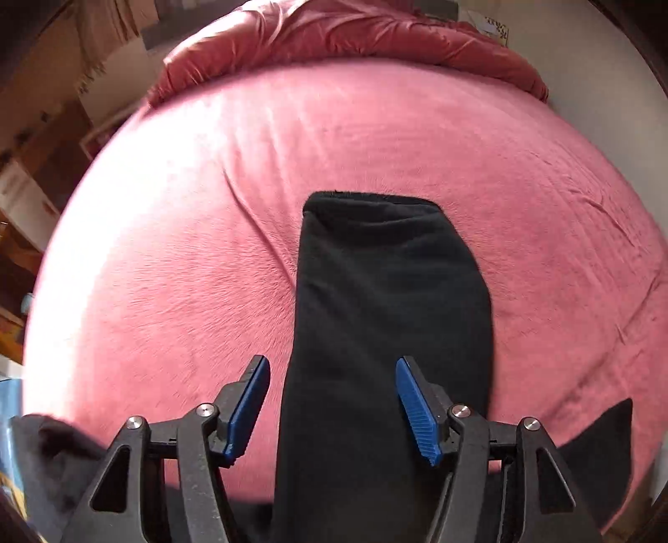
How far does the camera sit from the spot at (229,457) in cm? It's about 6.2 cm away.
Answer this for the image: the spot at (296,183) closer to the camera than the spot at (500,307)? No
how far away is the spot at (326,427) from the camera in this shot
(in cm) Around 15.4 cm.
